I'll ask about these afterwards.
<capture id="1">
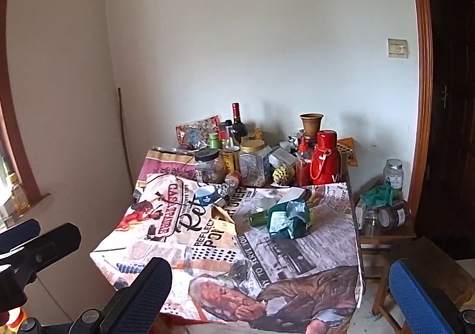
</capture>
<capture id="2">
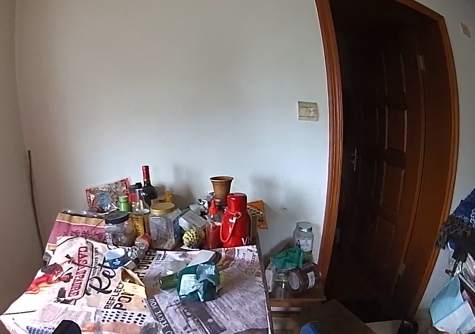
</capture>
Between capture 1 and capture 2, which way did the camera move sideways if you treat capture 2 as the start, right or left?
left
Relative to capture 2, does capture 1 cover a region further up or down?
down
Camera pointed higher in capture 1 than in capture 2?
no
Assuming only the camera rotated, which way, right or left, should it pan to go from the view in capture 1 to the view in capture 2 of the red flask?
right
